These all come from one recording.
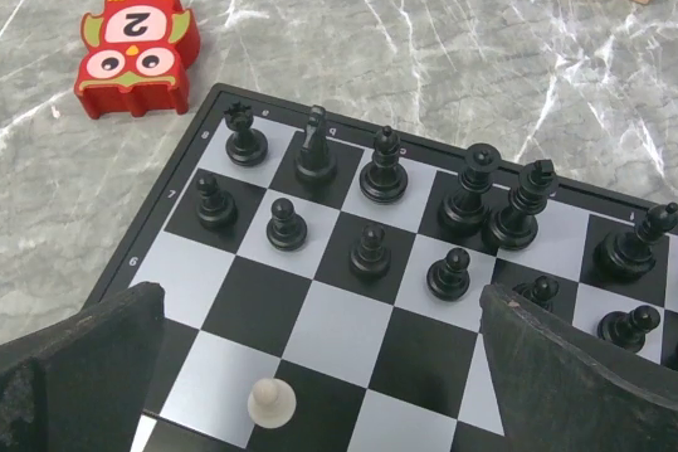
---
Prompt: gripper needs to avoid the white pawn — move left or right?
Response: right

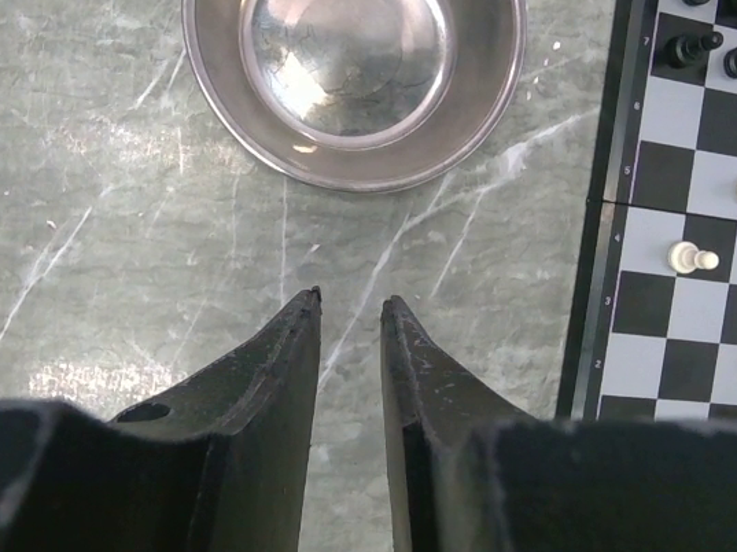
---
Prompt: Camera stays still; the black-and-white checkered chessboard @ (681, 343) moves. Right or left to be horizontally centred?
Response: left

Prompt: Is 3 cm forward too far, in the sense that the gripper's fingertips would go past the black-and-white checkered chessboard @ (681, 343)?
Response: No

